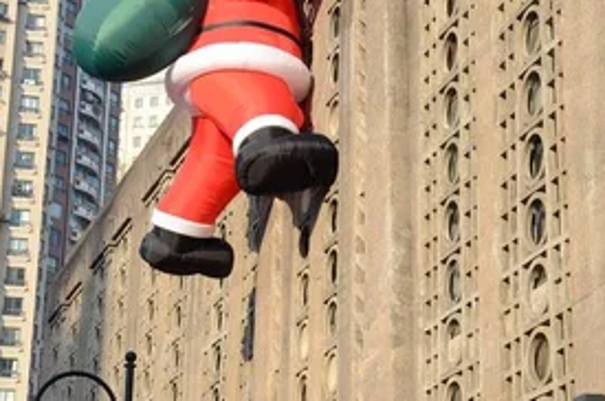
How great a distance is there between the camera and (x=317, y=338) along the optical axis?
2614 cm

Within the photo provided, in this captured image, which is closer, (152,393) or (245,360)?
(245,360)

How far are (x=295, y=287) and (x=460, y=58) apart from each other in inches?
242

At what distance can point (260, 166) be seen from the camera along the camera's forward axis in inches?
980

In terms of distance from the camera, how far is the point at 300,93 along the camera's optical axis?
27063mm

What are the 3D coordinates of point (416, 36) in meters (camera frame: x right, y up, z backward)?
(1.56, 2.23, -24.19)

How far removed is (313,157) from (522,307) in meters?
5.75

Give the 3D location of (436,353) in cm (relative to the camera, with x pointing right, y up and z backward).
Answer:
(169, -192, -2244)

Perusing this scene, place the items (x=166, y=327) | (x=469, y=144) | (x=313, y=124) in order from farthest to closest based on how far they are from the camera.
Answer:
(x=166, y=327), (x=313, y=124), (x=469, y=144)

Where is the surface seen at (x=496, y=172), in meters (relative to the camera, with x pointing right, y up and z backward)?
(2.30, 0.32, -21.11)

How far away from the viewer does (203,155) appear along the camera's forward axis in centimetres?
2717

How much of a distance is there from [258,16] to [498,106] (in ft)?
20.7

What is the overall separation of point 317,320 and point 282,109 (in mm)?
3139

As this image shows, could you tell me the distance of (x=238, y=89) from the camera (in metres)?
25.9

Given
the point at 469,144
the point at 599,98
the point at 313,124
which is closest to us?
the point at 599,98

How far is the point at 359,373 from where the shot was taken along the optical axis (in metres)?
23.8

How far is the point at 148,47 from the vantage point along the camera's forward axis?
25947 mm

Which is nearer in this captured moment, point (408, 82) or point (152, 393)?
point (408, 82)

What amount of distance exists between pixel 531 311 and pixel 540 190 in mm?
1355

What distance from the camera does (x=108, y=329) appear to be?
43141mm

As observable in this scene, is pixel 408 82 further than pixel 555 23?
Yes

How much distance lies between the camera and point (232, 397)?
30788 mm

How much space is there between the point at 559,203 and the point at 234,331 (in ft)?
40.4
